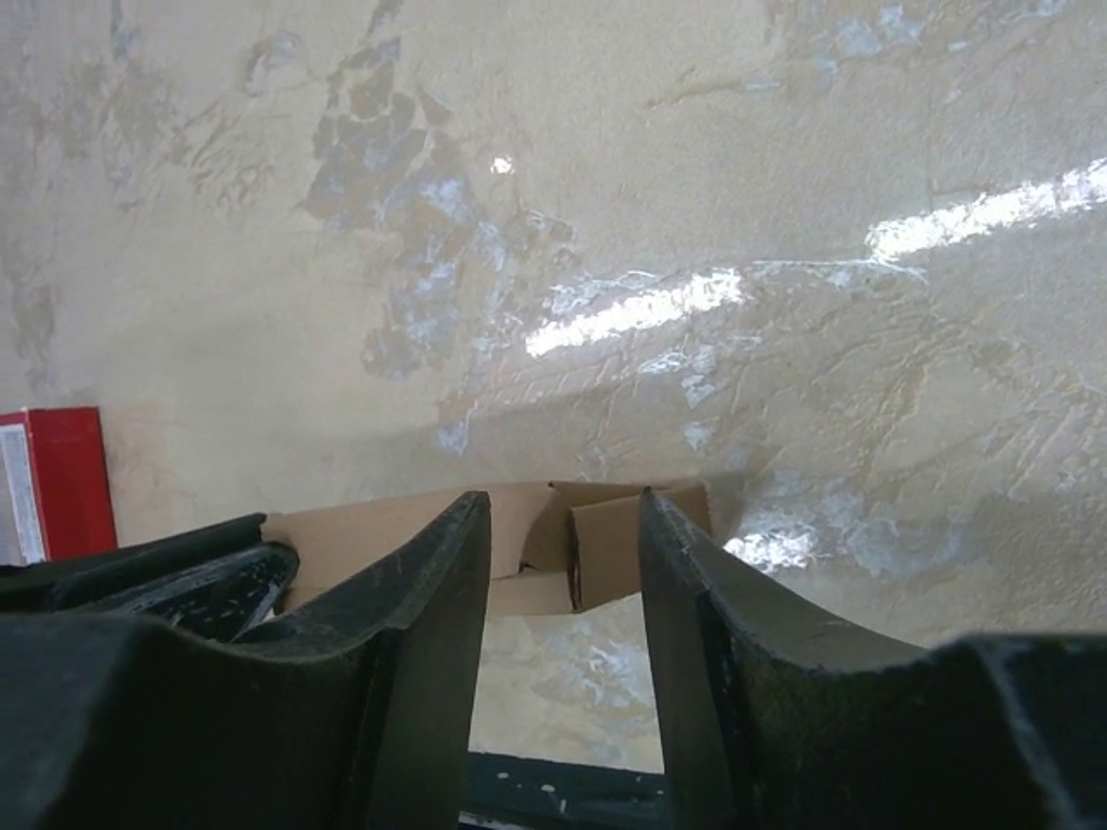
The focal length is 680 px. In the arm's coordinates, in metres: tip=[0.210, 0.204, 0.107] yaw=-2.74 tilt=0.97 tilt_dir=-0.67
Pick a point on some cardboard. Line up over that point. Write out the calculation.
Cardboard: at (563, 535)
Spot straight below the gripper: (727, 463)
Offset right in the image ≈ -0.008 m
Offset up in the image ≈ -0.009 m
Image right, in the arm's axes = (cos(yaw), sin(yaw)) = (cos(-2.74), sin(-2.74)) = (-0.920, -0.391)
Image up, in the arm's axes = (-sin(yaw), cos(yaw)) = (0.391, -0.920)
Move = offset right × image right + offset up × image up = -0.008 × (-0.920, -0.391) + (-0.009) × (0.391, -0.920) = (0.004, 0.011) m
Goal = tip + move = (0.210, 0.204) + (0.004, 0.011) = (0.214, 0.215) m
Length of the move = √(0.004² + 0.011²) = 0.012 m
Lined up to begin with (within 0.02 m)? 0.012 < 0.02, so yes
